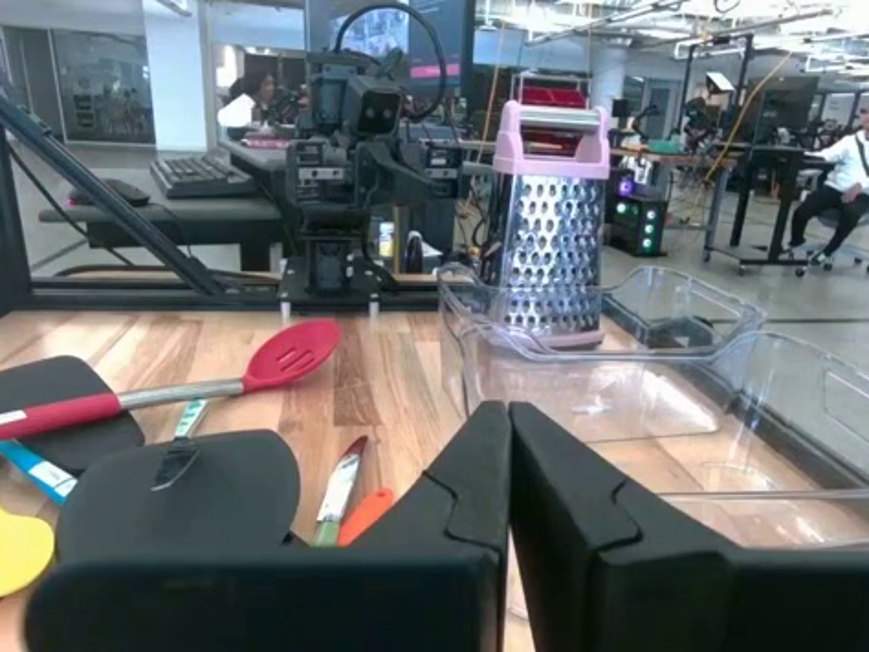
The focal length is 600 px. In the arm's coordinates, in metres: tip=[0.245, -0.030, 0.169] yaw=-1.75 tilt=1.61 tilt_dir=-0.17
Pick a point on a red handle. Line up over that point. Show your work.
Red handle: at (17, 423)
Where the gripper would land: below the picture
Gap right in the picture ~ -0.282 m
Gap up in the picture ~ 0.241 m
Picture right, in the arm's axes = (cos(yaw), sin(yaw)) = (cos(-1.75), sin(-1.75)) = (-0.178, -0.984)
Picture up, in the arm's axes = (-sin(yaw), cos(yaw)) = (0.984, -0.178)
Move = gap right * picture right + gap up * picture up = -0.282 * (-0.178, -0.984) + 0.241 * (0.984, -0.178) = (0.287, 0.235) m
Goal = tip + move = (0.245, -0.030) + (0.287, 0.235) = (0.532, 0.205) m
Length of the move = sqrt(0.287**2 + 0.235**2) = 0.371 m
Lined up before moving (within 0.02 m)? 0.371 >= 0.02, so no
